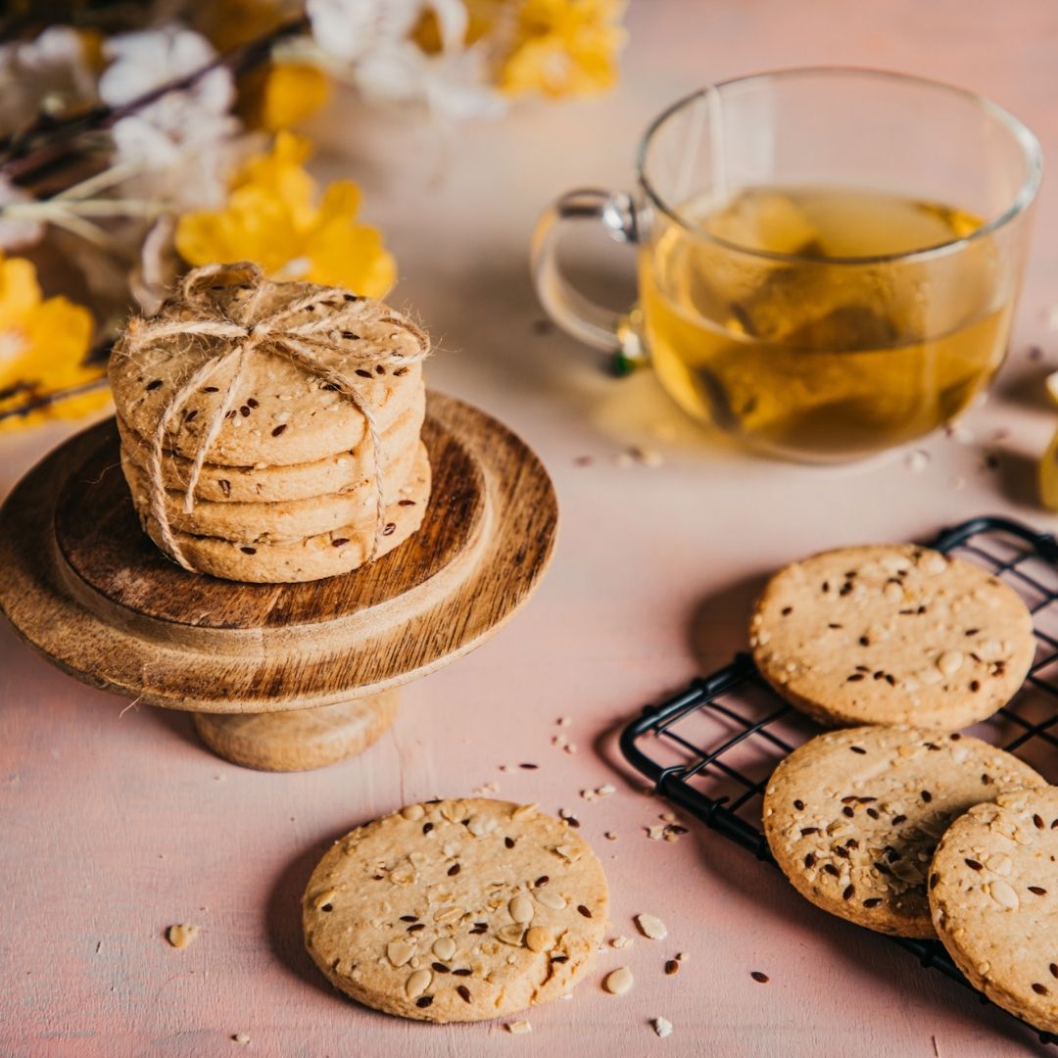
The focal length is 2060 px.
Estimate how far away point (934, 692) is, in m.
0.435
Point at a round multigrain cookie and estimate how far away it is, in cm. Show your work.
Position in the image: (266, 377)
Edges: (111, 386), (419, 364)
Apparent size = sqrt((419 - 111)**2 + (386 - 364)**2) = 309 px
Real size ~ 6.0 cm
Depth = focal length * real size / apparent size = 2060 * 6.0 / 309 = 40.0 cm
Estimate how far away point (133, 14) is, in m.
0.646
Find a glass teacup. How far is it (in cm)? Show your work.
Position in the image: (817, 254)
Edges: (542, 301), (1029, 216)
Apparent size = sqrt((1029 - 542)**2 + (301 - 216)**2) = 494 px
Real size ~ 12.1 cm
Depth = focal length * real size / apparent size = 2060 * 12.1 / 494 = 50.5 cm
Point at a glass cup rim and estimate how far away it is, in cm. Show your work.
Position in the image: (855, 72)
Edges: (636, 161), (1042, 164)
Apparent size = sqrt((1042 - 636)**2 + (164 - 161)**2) = 406 px
Real size ~ 9.9 cm
Depth = focal length * real size / apparent size = 2060 * 9.9 / 406 = 50.2 cm
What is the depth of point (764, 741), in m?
0.443
